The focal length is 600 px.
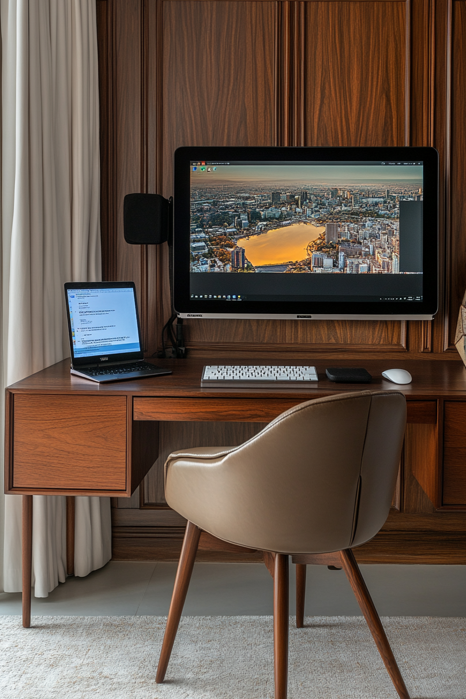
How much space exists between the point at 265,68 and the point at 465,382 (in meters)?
1.45

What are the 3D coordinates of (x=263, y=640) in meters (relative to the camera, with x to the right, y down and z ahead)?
(0.10, 0.92, 1.88)

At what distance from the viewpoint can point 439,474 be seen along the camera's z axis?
1787mm

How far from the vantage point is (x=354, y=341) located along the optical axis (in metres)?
2.46

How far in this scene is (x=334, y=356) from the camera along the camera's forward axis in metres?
2.45

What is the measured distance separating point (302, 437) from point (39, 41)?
1.71 m

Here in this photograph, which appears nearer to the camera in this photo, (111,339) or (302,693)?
(302,693)

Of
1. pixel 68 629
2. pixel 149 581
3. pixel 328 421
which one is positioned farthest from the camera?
pixel 149 581

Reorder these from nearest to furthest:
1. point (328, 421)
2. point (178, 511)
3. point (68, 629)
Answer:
point (328, 421) < point (178, 511) < point (68, 629)

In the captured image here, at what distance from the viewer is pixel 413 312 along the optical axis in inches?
91.2

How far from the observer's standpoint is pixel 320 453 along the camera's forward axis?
1313 mm

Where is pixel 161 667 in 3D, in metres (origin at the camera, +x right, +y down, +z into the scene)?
(-0.20, 0.89, 1.66)

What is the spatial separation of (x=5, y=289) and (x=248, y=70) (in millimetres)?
1281

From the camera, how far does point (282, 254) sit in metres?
2.35

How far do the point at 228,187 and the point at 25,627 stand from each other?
1.72 meters

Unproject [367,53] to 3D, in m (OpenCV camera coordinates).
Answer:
(0.53, -1.17, 2.38)

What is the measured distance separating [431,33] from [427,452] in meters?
1.64

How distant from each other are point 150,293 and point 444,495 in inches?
53.8

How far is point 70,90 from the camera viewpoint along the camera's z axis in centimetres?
226

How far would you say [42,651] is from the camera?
1808 mm

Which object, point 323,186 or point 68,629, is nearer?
point 68,629

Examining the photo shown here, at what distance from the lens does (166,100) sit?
2412 mm

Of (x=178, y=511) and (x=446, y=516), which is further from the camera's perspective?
(x=446, y=516)
